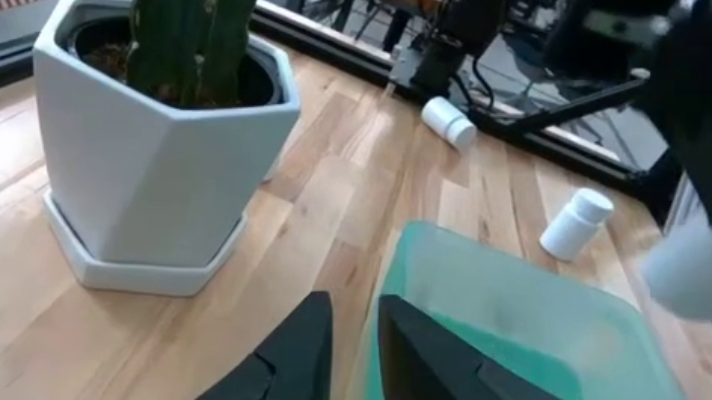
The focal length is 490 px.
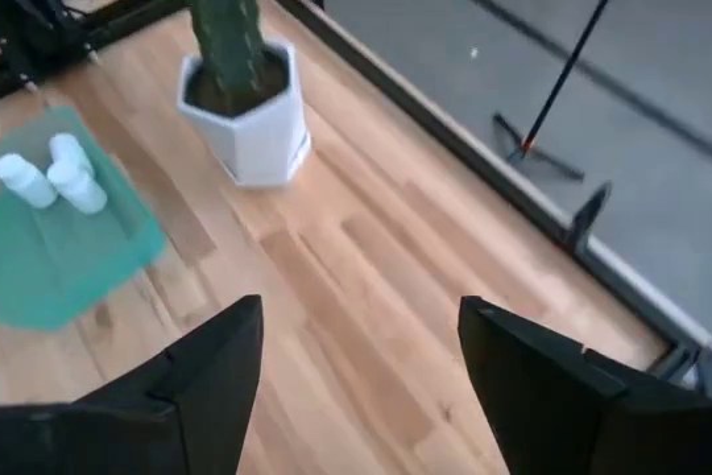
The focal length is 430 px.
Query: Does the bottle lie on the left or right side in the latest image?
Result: Left
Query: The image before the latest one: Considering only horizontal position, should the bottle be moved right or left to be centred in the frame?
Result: Left
